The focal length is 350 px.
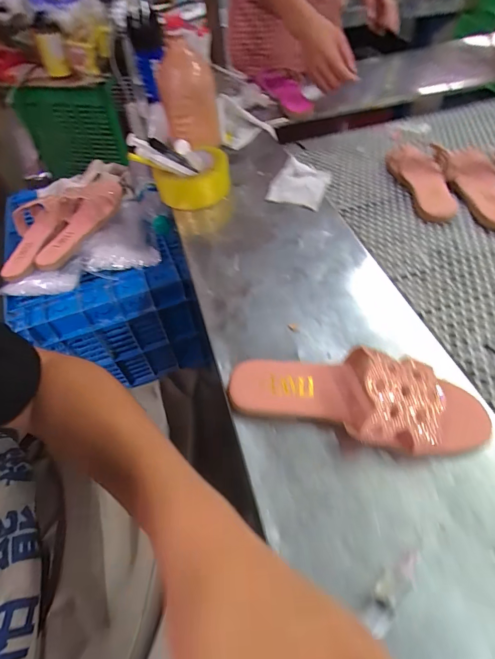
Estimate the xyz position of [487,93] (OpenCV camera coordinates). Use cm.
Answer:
(56.0, -55.3, 80.8)

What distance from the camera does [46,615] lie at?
11.70 inches

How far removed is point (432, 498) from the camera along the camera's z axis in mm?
300

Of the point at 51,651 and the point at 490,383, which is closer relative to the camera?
the point at 51,651

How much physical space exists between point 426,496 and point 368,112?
77.7 cm

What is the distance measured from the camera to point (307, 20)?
0.605 m

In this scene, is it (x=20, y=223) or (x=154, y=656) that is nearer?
(x=154, y=656)

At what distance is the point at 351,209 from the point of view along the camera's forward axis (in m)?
0.583

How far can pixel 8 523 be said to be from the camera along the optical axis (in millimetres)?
298

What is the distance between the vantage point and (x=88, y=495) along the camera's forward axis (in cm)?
35.1

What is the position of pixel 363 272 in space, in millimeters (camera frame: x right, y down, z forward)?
(151, -74, 448)

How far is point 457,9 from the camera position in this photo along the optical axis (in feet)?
3.830

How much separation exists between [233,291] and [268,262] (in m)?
0.071

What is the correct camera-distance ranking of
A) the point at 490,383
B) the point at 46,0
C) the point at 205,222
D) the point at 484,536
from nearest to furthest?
the point at 484,536
the point at 490,383
the point at 205,222
the point at 46,0

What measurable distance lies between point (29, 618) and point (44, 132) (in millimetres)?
1671

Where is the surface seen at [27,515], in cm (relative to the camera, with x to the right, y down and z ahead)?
(-19.5, 16.5, 30.6)

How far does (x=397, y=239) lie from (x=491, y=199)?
176mm

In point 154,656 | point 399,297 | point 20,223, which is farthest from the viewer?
point 20,223

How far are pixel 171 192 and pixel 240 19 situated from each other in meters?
0.577

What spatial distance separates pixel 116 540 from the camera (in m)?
0.348

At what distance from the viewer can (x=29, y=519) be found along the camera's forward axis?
30.4 cm

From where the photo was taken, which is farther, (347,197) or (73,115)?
(73,115)

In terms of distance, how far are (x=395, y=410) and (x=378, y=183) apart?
491mm
